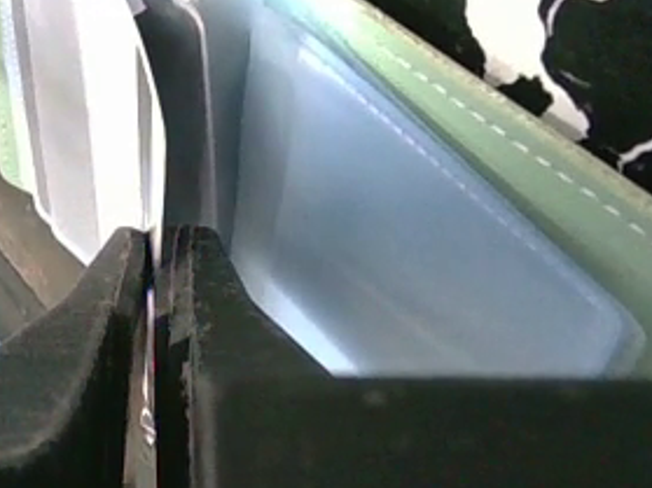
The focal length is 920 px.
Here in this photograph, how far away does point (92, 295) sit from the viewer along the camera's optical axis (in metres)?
0.11

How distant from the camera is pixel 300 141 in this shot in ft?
0.42

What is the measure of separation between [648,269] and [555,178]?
0.046 ft

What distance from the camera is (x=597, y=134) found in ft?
0.35

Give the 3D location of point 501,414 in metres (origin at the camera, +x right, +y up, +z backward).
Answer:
(0.006, -0.006, -0.035)

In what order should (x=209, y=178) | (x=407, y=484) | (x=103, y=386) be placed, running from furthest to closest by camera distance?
(x=209, y=178) > (x=103, y=386) > (x=407, y=484)

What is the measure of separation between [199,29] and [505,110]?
0.04 m

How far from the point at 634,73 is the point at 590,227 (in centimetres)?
1.7

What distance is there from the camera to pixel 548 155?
4.14 inches

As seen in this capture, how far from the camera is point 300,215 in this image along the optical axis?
0.437 feet

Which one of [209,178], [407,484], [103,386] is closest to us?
[407,484]

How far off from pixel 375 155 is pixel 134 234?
41 mm

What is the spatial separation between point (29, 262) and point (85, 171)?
103 millimetres

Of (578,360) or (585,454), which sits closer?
(585,454)

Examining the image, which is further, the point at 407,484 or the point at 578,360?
the point at 578,360

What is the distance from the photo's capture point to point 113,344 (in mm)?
99

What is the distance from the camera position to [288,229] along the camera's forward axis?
0.14 metres

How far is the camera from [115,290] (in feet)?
0.35

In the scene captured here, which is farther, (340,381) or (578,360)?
(578,360)

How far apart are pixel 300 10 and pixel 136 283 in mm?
43

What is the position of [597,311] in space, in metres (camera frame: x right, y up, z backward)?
(0.027, -0.007, -0.099)

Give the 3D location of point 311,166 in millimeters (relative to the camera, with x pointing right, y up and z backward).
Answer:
(-2, 11, -128)

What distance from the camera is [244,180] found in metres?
0.14
